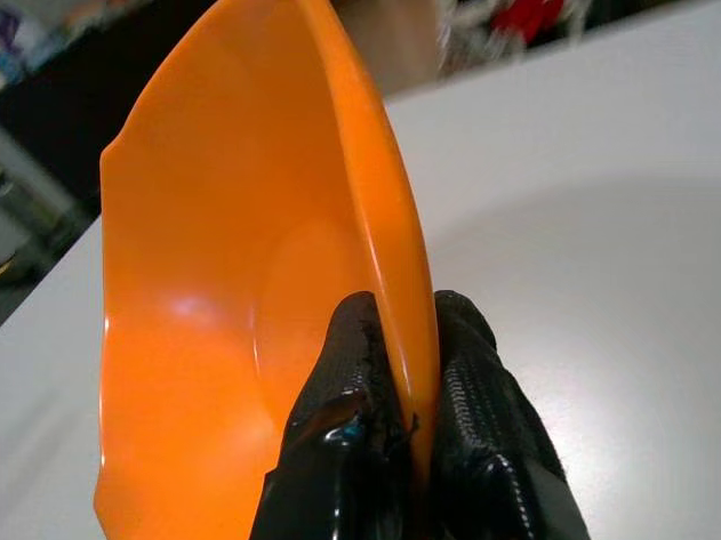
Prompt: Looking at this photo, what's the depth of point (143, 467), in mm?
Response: It's about 182 millimeters away.

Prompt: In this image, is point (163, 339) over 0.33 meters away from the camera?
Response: No.

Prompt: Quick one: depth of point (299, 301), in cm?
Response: Maybe 17.1 centimeters.

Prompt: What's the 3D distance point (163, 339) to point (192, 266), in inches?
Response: Around 1.3 inches, point to point.

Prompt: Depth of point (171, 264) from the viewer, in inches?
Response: 7.6 inches or so.

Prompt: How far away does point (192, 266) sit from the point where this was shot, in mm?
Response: Approximately 192 millimeters.

